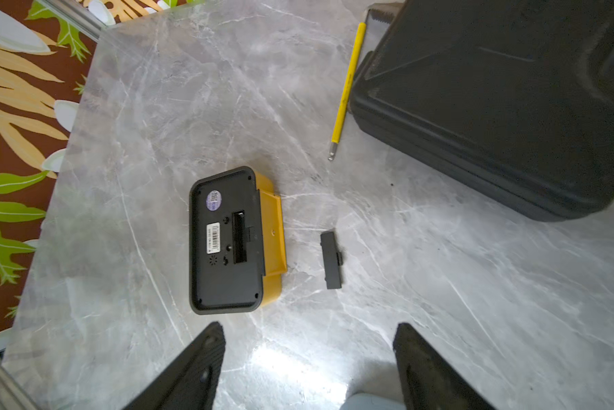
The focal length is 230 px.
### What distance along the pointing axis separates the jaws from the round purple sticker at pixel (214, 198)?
18.9 cm.

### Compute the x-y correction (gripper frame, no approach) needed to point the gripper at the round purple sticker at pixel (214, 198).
11.5 cm left and 3.1 cm down.

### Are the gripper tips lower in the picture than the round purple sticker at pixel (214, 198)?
Yes.

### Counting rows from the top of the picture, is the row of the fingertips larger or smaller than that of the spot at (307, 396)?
Smaller.

